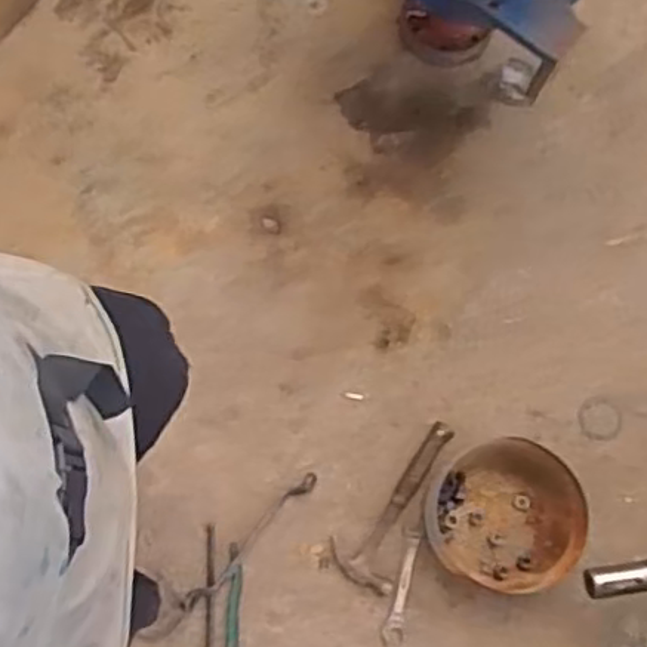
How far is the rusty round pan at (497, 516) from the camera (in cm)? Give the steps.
Edges: (424, 516), (589, 516)
Actual size ≈ 28.5 cm
Size in the image = 589 − 424 = 165 px
Focal length ≈ 860 px
Depth = focal length × actual size / size in the image = 860 × 28.5 / 165 = 148.5 cm
